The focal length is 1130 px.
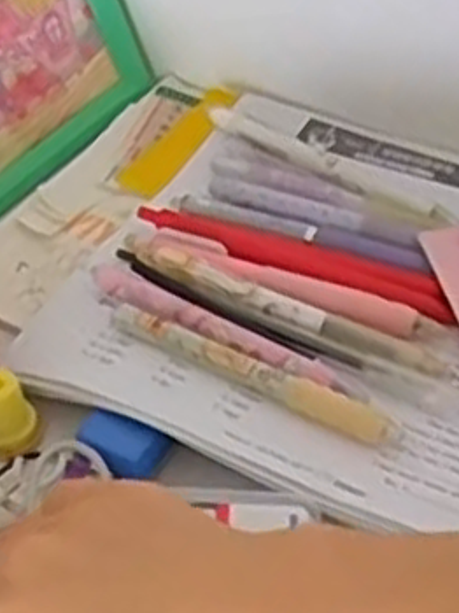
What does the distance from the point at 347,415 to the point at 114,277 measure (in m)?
0.118

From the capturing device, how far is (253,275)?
46.2 centimetres

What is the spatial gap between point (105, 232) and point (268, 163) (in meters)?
0.083

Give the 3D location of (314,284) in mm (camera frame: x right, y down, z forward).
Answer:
(34, -9, 457)

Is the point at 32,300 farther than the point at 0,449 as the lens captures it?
Yes

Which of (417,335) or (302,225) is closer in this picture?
(417,335)

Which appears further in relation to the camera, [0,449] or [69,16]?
[69,16]

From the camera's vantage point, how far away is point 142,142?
22.22 inches

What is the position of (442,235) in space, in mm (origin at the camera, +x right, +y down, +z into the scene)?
(88, -29, 470)

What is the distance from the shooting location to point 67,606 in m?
0.288

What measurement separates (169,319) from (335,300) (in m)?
0.067

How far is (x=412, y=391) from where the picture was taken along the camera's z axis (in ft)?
1.383

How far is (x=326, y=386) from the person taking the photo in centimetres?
41.8

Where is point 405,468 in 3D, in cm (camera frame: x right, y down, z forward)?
(6.1, 5.6, 39.6)

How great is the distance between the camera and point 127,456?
1.343 feet

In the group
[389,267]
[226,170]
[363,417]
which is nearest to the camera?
[363,417]

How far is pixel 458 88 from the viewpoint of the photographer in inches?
20.45

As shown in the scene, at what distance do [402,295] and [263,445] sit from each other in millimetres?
95

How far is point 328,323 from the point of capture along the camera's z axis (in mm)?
446

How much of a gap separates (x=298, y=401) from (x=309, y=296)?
56 millimetres

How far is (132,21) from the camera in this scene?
59.0 centimetres

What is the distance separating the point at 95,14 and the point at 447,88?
0.183 metres

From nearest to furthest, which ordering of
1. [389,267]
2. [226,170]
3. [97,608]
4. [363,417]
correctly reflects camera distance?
[97,608], [363,417], [389,267], [226,170]
